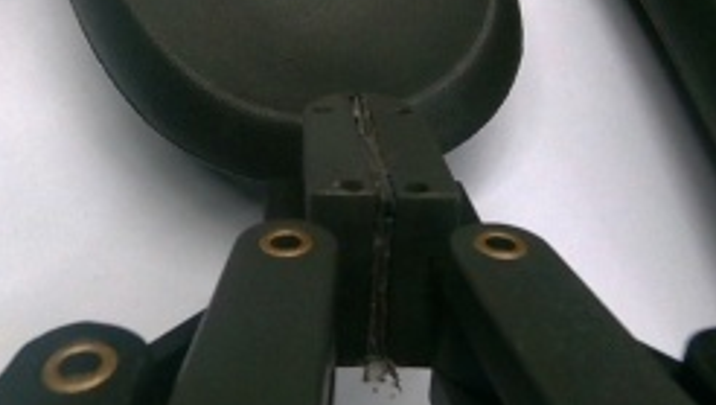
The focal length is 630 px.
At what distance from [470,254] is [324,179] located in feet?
0.069

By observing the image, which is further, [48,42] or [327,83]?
[48,42]

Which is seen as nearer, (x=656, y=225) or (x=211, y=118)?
(x=211, y=118)

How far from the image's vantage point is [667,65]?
0.510 ft

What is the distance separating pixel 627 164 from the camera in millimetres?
141

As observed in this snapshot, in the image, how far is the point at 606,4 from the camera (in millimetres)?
164

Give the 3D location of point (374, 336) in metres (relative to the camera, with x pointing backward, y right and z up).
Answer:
(-0.086, 0.002, -0.018)

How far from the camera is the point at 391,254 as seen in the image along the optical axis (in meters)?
0.082

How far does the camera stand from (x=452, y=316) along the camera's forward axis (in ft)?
0.258

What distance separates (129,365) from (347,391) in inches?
2.11

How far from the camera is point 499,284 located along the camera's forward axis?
70mm

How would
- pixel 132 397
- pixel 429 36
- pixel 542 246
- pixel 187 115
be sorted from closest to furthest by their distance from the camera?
pixel 132 397
pixel 542 246
pixel 187 115
pixel 429 36

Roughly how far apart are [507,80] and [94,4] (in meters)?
0.078

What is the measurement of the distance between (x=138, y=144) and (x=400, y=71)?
59 millimetres

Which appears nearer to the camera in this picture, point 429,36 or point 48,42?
point 429,36

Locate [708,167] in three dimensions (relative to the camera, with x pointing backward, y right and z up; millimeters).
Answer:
(-142, 76, 8)

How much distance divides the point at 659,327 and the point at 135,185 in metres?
0.106

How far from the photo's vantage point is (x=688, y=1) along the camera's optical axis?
13.8 cm

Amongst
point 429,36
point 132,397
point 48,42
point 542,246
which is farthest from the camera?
point 48,42

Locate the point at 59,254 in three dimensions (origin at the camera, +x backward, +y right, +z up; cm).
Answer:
(-11.9, -5.8, -1.0)

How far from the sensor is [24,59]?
0.141 metres

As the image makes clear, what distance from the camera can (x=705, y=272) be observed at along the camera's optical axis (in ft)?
0.427
